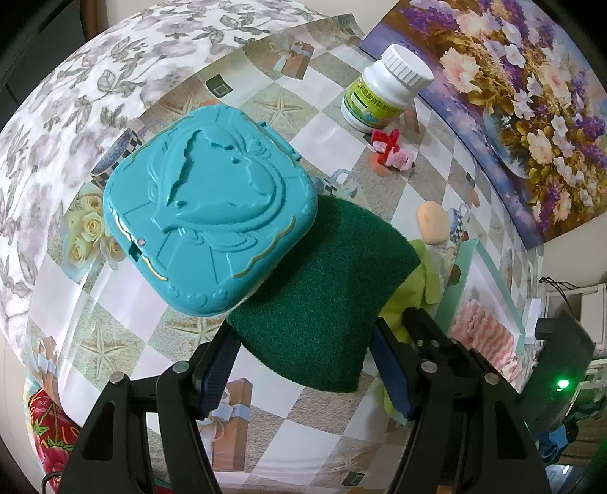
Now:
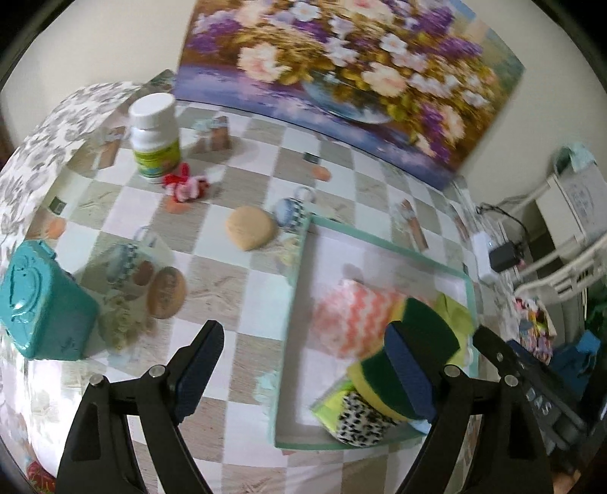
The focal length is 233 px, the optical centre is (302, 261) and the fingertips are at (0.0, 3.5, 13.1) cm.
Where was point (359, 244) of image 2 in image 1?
[485, 275]
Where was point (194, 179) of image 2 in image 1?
[406, 152]
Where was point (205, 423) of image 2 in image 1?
[349, 396]
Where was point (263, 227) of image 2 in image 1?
[445, 229]
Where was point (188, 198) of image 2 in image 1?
[397, 167]
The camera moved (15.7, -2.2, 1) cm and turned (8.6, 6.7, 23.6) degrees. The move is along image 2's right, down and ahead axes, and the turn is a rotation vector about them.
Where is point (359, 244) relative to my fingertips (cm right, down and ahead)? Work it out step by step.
Match in image 1: (485, 275)
Lens distortion: too large to triangulate
Estimated depth ≈ 27.9 cm
Right of the camera ≈ 7.0 cm
Down from the camera ≈ -2.0 cm
From the fingertips = (right, down, depth) − fingertips = (7.0, -2.0, 27.9) − (0.0, 3.5, 13.1) = (7.0, -5.5, 14.8) cm
Between the fingers? no
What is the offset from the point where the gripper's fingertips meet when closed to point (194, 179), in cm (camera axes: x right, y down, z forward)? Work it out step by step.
Match in image 1: (406, 152)
Lens distortion: too large to triangulate
Estimated depth ≈ 22.2 cm
Right of the camera ≈ -11.7 cm
Down from the camera ≈ -8.9 cm
From the fingertips = (right, down, depth) − fingertips = (-11.7, -8.9, 22.2) − (0.0, 3.5, 13.1) = (-11.7, -12.4, 9.1) cm
Between the fingers? no
